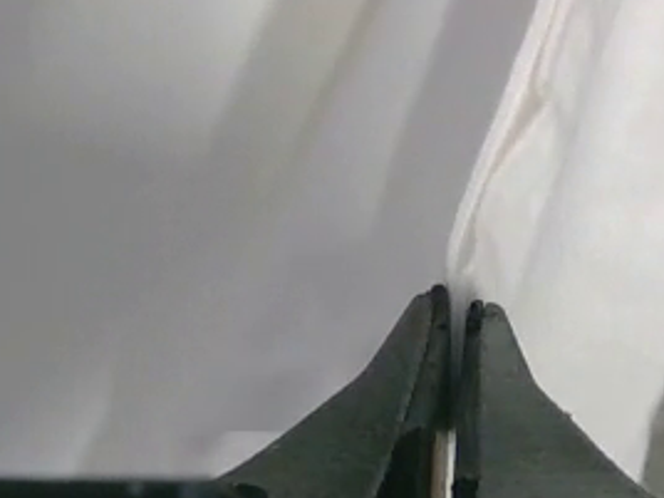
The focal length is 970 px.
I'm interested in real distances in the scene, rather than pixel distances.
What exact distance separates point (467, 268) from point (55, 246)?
0.296 feet

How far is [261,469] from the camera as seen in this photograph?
0.087 meters

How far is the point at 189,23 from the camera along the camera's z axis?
0.677ft

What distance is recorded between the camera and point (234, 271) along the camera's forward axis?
0.213 meters

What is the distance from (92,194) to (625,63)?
0.141m

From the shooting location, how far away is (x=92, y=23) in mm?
198

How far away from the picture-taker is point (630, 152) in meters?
0.252

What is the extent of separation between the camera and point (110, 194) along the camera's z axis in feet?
0.662

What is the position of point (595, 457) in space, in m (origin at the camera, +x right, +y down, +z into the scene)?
(0.024, 0.019, 0.085)

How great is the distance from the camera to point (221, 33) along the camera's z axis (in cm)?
20.9

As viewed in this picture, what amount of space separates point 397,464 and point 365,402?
17 millimetres

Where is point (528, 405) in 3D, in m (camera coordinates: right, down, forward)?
(0.021, 0.016, 0.100)

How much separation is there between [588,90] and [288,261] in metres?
0.097

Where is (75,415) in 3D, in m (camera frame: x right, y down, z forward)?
(-0.049, 0.032, 0.201)

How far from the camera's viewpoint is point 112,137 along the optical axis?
0.201m

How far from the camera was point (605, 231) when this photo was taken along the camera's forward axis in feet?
0.827

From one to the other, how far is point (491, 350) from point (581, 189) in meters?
0.143
